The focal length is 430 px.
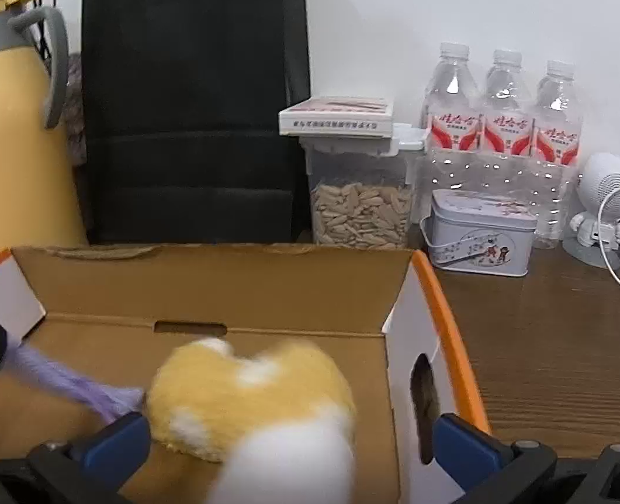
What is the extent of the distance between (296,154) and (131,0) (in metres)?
0.26

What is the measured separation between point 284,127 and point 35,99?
0.812ft

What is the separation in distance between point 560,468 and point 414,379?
0.496ft

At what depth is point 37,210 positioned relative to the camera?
37.5 cm

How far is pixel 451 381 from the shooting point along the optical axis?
0.18 m

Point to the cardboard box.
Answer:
(221,272)

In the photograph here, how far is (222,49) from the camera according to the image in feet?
1.31

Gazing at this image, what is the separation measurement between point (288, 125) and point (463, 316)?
0.22 meters

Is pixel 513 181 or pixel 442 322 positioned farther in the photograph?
pixel 513 181

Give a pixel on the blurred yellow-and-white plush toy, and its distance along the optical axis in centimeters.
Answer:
(251,400), 17.5 centimeters

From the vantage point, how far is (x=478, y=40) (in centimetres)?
44.5

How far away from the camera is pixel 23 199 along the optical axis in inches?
14.17

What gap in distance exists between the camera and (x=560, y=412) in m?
0.24

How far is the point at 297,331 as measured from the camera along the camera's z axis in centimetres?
31.7

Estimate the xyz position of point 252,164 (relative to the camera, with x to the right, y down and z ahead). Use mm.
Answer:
(-58, -90, 437)

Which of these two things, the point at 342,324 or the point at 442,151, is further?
the point at 442,151

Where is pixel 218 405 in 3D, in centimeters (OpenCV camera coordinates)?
(-3.9, 6.6, 17.6)

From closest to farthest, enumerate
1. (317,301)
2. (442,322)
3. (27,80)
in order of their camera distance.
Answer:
(442,322)
(317,301)
(27,80)

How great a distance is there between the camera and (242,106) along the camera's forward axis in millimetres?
417
